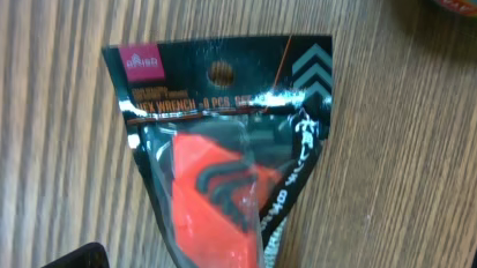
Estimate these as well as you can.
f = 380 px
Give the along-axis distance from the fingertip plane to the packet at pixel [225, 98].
56 mm
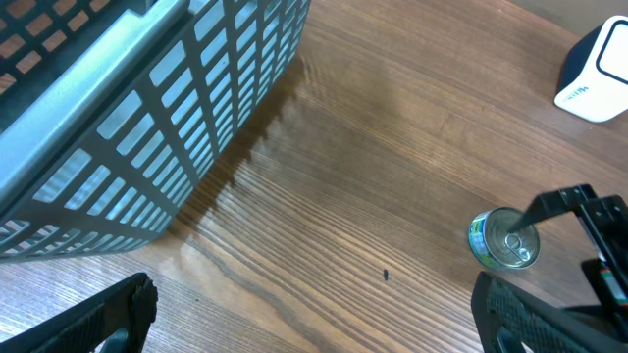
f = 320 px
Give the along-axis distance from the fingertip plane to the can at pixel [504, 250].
219 mm
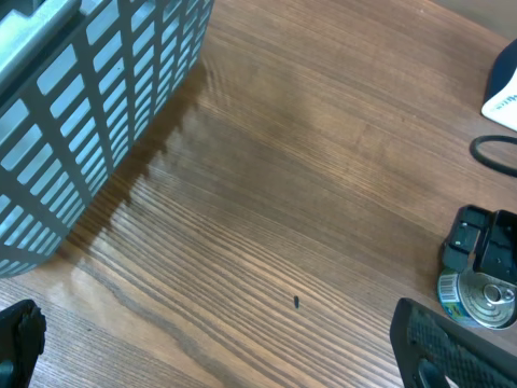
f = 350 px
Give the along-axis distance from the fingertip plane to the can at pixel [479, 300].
202 mm
